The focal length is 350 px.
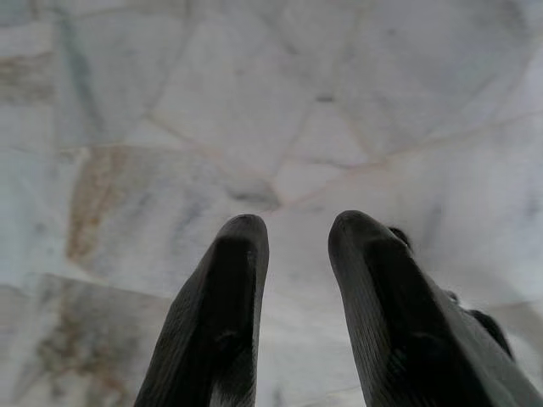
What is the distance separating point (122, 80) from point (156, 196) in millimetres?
298

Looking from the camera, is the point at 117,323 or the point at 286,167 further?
the point at 117,323

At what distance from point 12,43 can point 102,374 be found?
2.850ft

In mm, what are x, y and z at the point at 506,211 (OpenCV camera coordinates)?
(429, 13, 636)

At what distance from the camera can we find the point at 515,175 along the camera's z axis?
636mm

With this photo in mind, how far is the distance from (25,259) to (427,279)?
3.414ft

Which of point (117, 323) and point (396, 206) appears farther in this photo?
point (117, 323)

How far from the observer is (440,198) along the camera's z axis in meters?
0.66

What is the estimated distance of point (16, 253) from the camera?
0.87m

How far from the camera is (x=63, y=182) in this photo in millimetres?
849

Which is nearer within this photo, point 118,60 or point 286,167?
point 286,167

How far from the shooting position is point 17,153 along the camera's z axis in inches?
34.40

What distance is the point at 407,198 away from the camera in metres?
0.67

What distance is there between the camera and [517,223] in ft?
2.07

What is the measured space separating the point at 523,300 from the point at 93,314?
3.025 feet

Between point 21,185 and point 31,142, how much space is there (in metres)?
0.11

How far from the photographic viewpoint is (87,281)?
836mm

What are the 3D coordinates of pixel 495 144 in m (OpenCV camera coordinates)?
(0.415, -0.113, 0.646)

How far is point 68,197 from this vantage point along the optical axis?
2.777 ft

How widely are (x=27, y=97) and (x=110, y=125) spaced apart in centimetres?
24.9

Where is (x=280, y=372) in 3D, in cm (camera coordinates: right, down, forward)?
(1.1, 34.8, 71.0)
